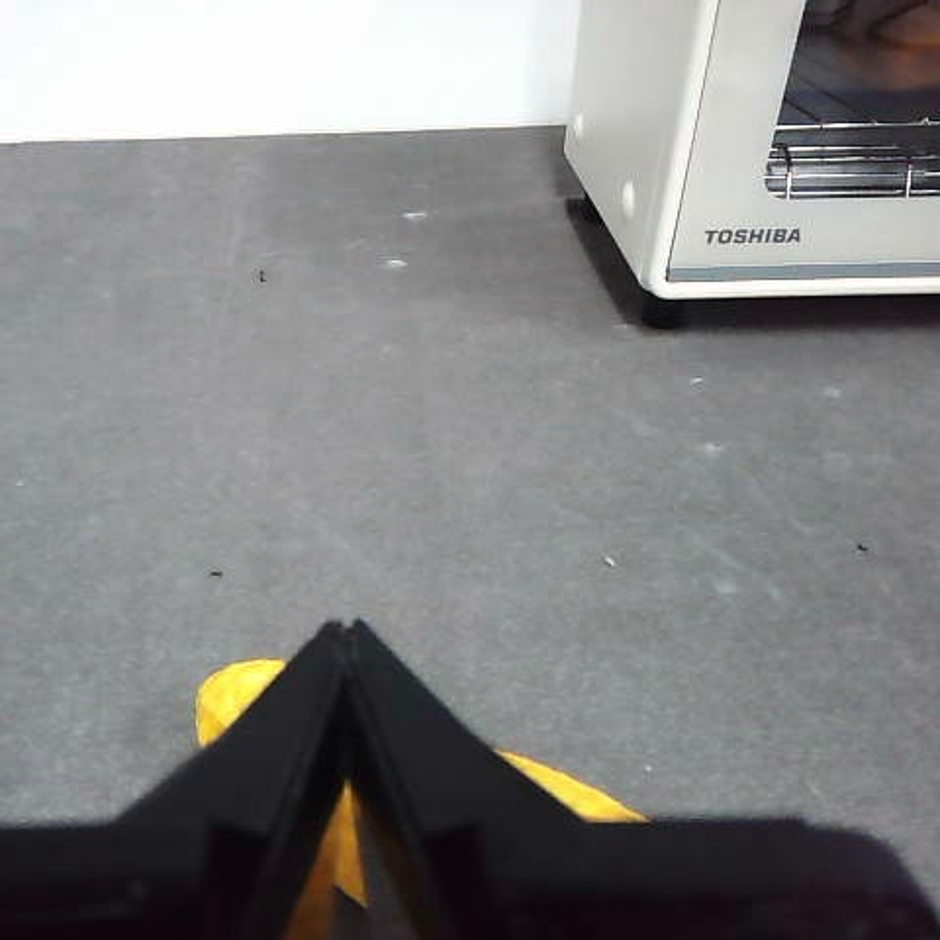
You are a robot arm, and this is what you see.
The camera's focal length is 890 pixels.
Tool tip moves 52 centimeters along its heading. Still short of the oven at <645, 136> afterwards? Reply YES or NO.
NO
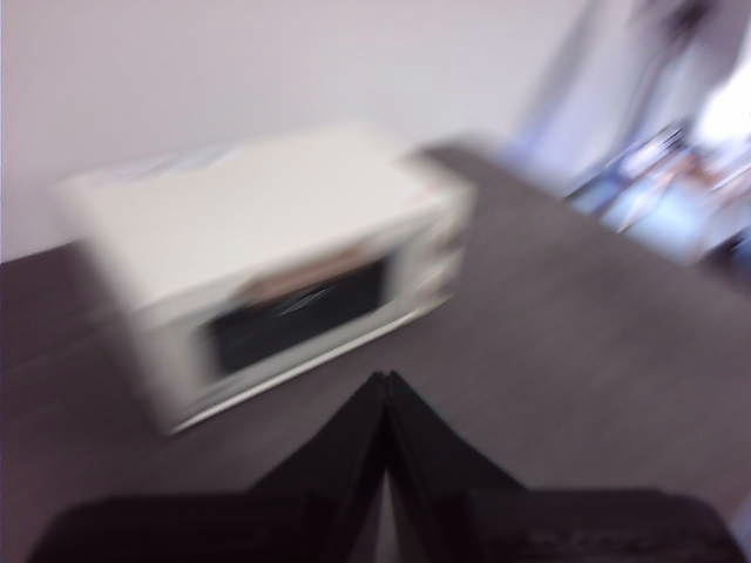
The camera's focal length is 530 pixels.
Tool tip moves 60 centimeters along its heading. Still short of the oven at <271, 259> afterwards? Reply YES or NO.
NO
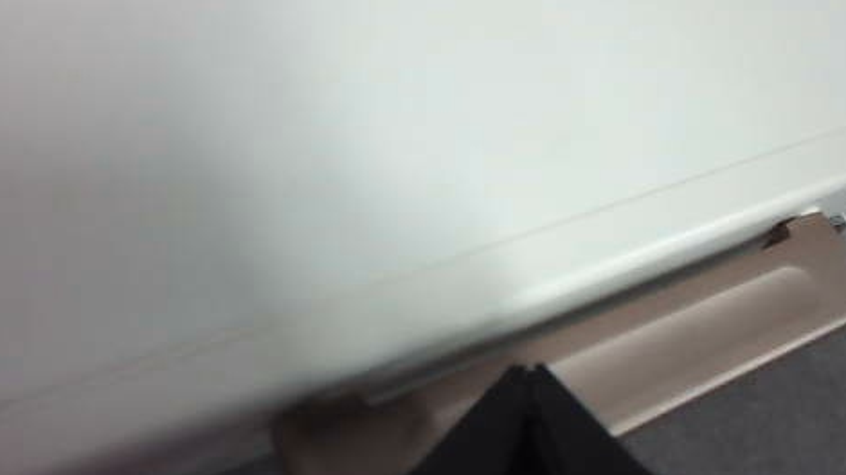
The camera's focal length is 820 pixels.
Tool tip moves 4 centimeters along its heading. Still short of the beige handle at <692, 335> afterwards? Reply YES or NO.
YES
